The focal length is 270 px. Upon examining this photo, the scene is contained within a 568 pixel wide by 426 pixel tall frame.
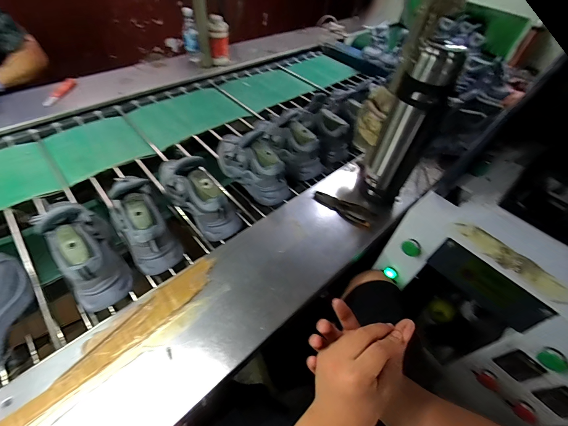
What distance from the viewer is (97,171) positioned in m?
0.84

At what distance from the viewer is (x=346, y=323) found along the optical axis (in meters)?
0.35

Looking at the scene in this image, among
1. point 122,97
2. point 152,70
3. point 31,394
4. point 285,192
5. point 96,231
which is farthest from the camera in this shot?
point 152,70

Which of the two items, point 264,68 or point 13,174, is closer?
point 13,174

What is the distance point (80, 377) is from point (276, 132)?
0.74 metres

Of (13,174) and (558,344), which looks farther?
(13,174)

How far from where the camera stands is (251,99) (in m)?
1.21

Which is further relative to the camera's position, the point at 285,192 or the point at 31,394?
the point at 285,192

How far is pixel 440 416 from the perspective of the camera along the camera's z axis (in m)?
0.35

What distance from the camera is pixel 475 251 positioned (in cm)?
53.8

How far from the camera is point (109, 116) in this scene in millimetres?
1045

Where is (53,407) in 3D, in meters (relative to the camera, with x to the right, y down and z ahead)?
(-0.372, 0.313, 0.442)

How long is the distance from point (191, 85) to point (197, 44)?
0.19 metres

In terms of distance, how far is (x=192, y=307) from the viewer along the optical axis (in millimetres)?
562

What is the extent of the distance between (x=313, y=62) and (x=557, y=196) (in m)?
1.29

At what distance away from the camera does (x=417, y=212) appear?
1.990ft

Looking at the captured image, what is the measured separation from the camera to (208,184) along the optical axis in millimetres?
645

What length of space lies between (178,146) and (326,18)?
1456 mm

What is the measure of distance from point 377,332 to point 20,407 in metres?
0.57

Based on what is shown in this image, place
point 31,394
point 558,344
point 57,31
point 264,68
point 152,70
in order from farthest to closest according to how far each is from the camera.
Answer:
point 57,31, point 264,68, point 152,70, point 558,344, point 31,394

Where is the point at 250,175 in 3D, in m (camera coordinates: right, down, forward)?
(-0.095, -0.107, 0.787)

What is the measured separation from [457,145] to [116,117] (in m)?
1.22

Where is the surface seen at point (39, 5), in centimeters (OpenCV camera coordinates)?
(-160.2, -136.2, 179.9)
